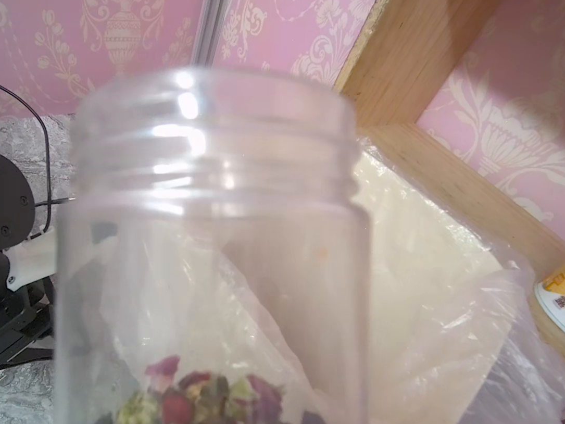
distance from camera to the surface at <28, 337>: 248 millimeters
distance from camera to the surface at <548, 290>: 365 millimeters
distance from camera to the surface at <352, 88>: 433 millimeters
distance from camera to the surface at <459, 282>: 284 millimeters
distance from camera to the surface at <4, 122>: 530 millimeters
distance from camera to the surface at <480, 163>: 553 millimeters
